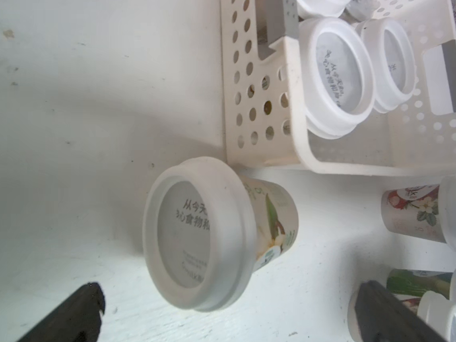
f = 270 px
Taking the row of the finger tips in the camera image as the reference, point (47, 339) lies below it.
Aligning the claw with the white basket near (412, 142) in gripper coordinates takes 22.8 cm to the right and 6.3 cm down.
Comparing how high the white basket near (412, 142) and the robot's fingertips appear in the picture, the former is higher.
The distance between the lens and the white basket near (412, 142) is 33.7 cm.
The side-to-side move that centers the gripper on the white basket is 22.8 cm to the right.
